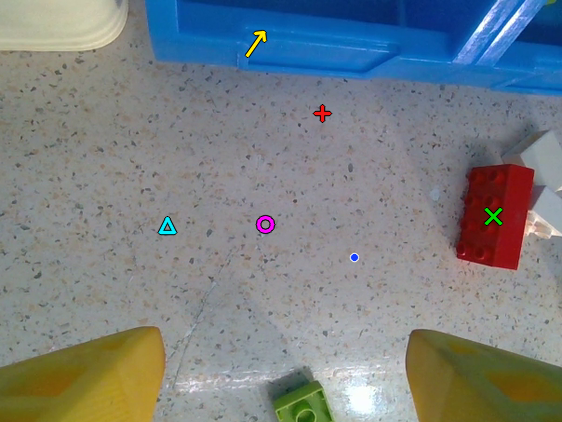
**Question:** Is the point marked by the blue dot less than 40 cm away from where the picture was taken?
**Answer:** yes

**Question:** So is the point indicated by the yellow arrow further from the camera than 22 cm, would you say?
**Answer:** no

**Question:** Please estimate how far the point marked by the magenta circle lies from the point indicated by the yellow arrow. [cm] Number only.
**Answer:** 10.4

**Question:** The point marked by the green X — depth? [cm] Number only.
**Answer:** 22.2

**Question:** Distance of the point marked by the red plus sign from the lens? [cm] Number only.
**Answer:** 22.1

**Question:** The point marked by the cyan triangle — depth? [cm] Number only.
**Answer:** 20.2

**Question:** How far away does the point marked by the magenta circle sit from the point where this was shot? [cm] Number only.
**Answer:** 21.5

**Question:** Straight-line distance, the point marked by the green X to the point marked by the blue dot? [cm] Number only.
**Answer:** 8.9

